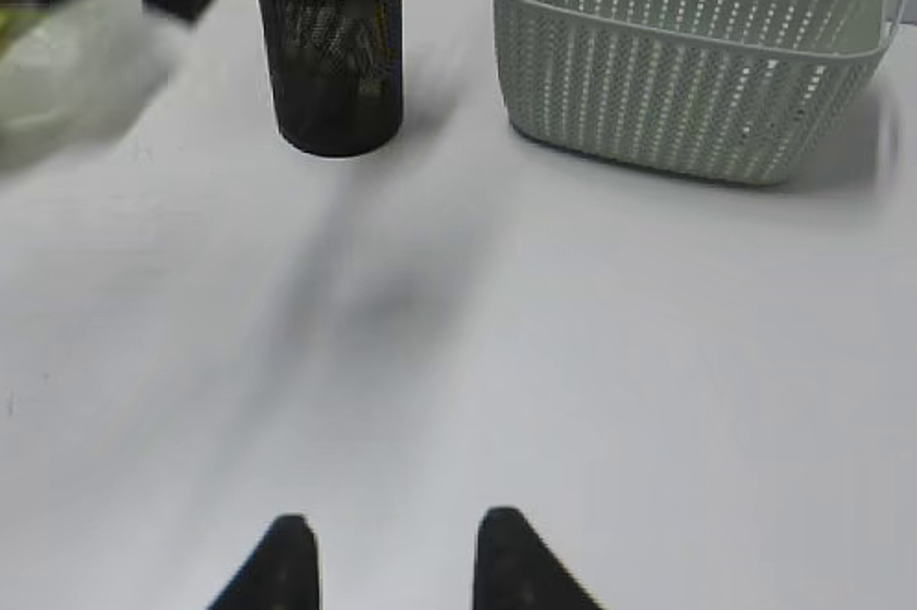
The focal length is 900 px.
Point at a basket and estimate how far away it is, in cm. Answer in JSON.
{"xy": [696, 82], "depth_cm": 43.2}
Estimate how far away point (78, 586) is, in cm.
34.7
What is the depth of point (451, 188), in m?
0.485
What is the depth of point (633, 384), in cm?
40.0
